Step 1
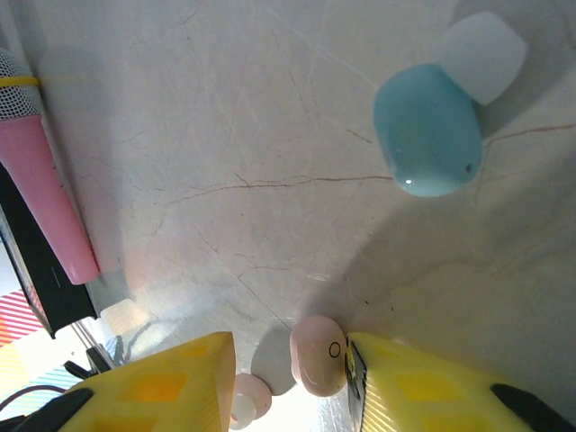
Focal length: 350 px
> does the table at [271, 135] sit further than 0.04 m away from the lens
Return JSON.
{"result": true}
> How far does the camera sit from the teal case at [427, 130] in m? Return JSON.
{"result_m": 0.053}
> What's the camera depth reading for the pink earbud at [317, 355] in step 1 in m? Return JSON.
{"result_m": 0.095}
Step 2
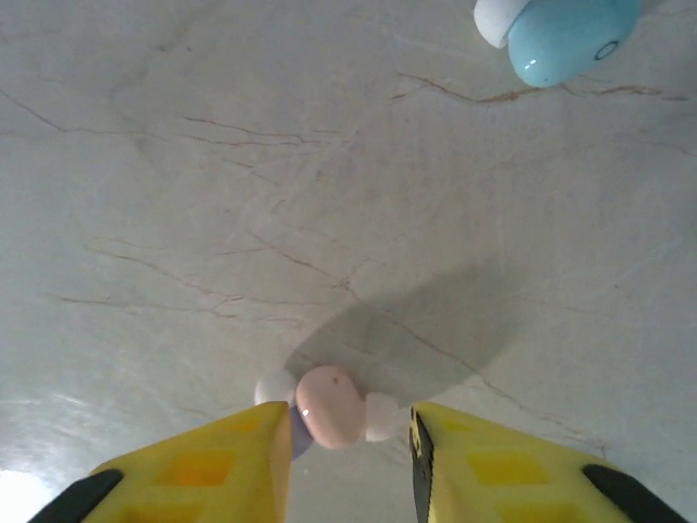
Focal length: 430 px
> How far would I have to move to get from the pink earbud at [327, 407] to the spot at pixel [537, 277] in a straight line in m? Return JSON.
{"result_m": 0.060}
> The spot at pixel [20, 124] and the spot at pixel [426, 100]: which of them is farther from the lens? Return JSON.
{"result": "spot at pixel [20, 124]"}
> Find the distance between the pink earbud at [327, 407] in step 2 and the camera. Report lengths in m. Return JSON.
{"result_m": 0.109}
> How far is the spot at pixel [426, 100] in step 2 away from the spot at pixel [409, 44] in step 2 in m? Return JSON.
{"result_m": 0.012}
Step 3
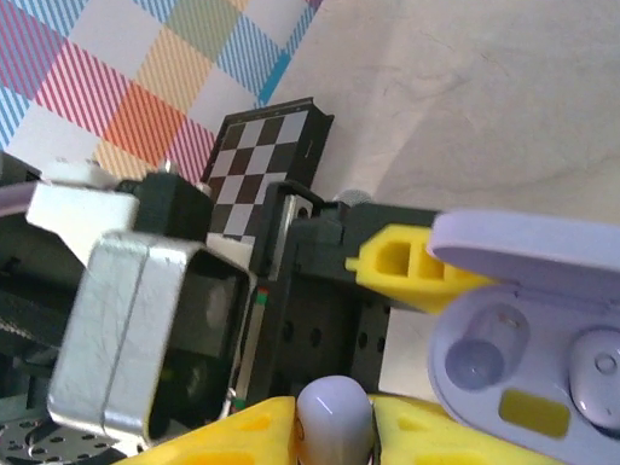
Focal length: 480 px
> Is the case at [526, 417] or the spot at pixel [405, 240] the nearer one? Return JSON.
{"result": "case at [526, 417]"}
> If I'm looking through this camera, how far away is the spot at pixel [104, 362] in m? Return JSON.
{"result_m": 0.092}
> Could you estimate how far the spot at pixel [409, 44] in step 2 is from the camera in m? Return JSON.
{"result_m": 0.092}
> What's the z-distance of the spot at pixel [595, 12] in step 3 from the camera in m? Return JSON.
{"result_m": 0.402}
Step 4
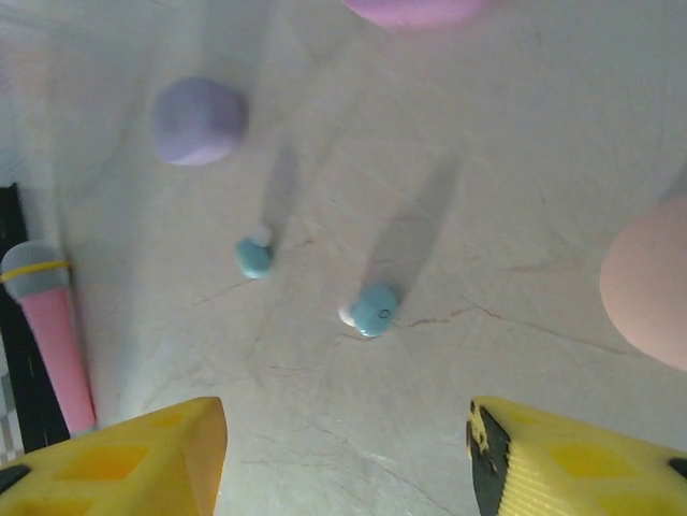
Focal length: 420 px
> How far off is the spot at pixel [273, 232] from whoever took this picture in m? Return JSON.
{"result_m": 0.215}
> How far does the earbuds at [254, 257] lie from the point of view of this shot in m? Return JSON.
{"result_m": 0.209}
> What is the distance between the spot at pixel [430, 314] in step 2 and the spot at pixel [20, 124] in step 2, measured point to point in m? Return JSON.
{"result_m": 0.121}
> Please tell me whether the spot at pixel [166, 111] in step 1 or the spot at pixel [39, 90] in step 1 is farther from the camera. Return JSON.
{"result": "spot at pixel [39, 90] in step 1"}
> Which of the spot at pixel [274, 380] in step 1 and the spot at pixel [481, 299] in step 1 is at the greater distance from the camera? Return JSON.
{"result": "spot at pixel [274, 380] in step 1"}
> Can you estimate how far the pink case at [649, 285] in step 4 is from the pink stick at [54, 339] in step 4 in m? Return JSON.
{"result_m": 0.444}
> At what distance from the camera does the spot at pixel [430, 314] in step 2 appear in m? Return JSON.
{"result_m": 0.107}
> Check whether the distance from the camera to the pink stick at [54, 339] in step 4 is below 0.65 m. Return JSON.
{"result": true}
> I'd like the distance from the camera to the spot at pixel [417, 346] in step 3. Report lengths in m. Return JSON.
{"result_m": 0.394}
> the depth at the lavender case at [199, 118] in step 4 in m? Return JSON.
{"result_m": 0.203}
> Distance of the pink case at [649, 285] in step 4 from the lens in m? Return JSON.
{"result_m": 0.098}
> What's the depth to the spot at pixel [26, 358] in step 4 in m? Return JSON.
{"result_m": 0.444}
